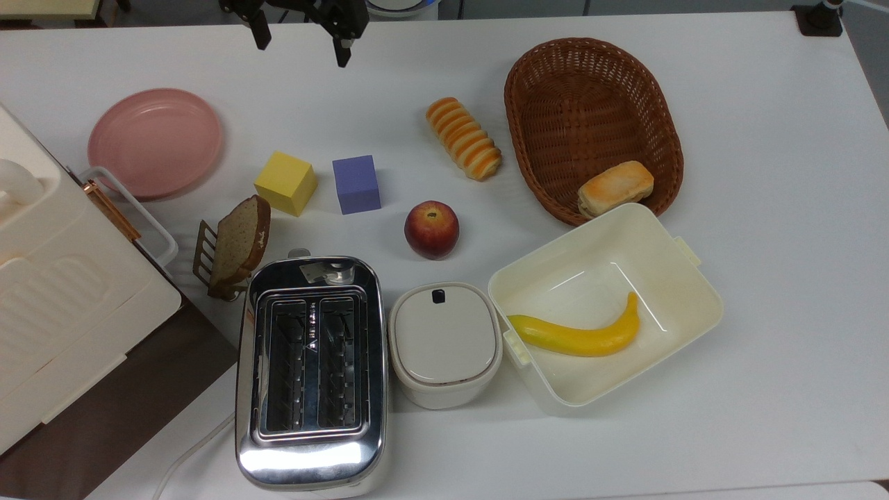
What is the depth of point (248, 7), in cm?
62.0
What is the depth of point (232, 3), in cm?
62.2
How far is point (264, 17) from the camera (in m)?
0.653
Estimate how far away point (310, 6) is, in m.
0.588
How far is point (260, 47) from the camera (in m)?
0.665
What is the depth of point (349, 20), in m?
0.593
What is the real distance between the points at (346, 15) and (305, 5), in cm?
4.0
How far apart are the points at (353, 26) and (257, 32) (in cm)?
12.0
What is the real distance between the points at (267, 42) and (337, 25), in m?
0.107
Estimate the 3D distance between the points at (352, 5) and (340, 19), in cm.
4.4
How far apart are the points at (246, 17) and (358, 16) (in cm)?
11.7
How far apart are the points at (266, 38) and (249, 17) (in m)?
0.038
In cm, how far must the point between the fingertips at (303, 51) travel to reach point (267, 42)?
4.3
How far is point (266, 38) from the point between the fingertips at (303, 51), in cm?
4.4
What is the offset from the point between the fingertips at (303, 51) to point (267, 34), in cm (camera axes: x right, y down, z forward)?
-3.9, -1.9, 0.2
